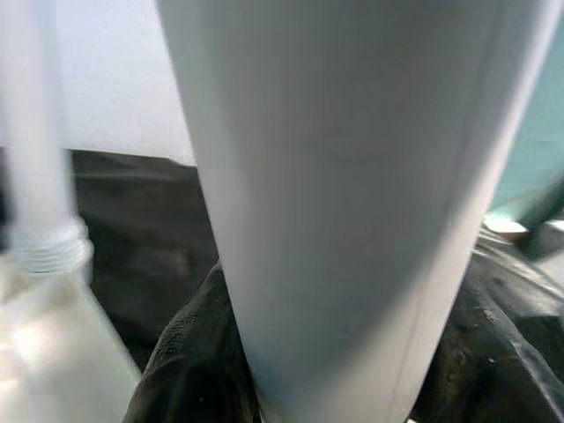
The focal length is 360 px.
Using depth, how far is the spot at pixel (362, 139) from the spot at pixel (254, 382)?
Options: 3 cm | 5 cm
5 cm
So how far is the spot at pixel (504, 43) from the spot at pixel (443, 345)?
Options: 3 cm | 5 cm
5 cm
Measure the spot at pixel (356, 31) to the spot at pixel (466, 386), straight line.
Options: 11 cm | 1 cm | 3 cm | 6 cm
6 cm
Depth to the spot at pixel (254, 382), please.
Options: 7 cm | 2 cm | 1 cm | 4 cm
7 cm
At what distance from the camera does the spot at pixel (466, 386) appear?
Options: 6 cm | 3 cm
6 cm
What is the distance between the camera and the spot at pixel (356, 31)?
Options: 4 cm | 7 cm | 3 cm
4 cm
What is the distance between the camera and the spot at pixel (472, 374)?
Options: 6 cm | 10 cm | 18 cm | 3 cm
6 cm
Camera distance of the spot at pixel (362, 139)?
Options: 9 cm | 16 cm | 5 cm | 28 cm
5 cm
